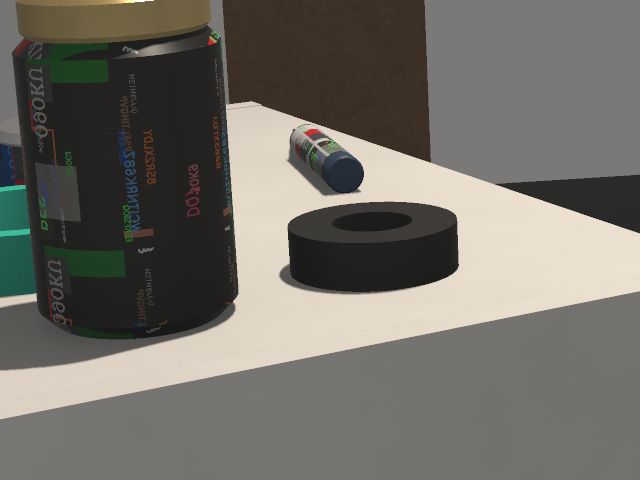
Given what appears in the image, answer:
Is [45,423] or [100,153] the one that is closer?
[45,423]

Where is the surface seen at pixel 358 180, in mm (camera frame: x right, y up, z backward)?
(18, 28, -794)

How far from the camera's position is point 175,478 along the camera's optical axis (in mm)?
548

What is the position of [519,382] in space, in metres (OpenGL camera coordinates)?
(0.071, -0.051, -0.598)

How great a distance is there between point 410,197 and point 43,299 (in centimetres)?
23.2

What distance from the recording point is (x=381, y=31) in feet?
11.547

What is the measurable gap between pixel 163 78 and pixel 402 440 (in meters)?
0.149

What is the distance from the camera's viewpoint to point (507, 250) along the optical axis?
680 millimetres

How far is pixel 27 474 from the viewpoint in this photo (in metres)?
0.525

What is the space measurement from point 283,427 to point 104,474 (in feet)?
0.207

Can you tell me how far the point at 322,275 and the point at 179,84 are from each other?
0.106m

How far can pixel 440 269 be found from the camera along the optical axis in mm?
642

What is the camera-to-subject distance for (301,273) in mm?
648

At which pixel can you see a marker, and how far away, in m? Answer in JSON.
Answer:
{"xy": [327, 158], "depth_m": 0.799}

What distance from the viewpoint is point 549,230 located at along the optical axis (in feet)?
2.321

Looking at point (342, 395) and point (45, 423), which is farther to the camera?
point (342, 395)

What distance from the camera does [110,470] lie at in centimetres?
53.7

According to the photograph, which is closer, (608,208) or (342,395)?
(342,395)
